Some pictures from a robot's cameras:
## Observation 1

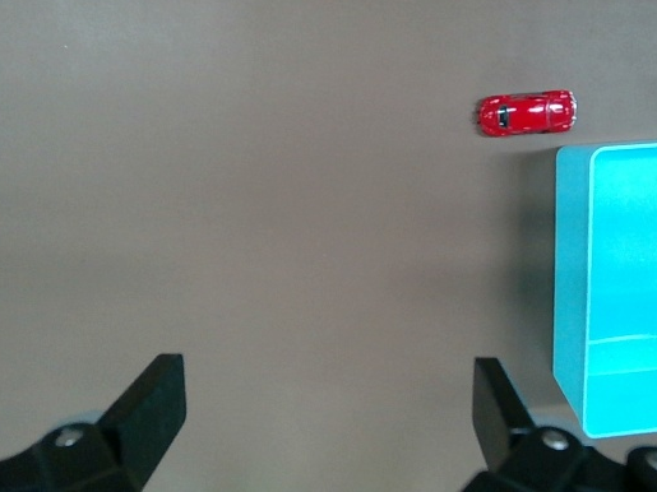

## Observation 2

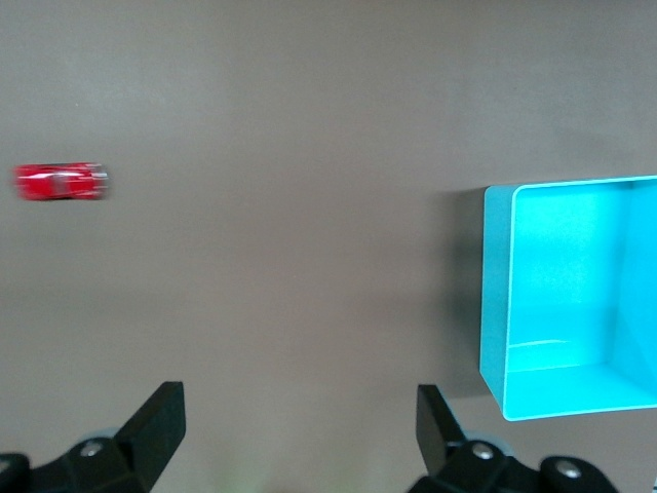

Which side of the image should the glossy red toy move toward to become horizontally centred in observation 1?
left

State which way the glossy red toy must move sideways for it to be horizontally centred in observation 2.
right

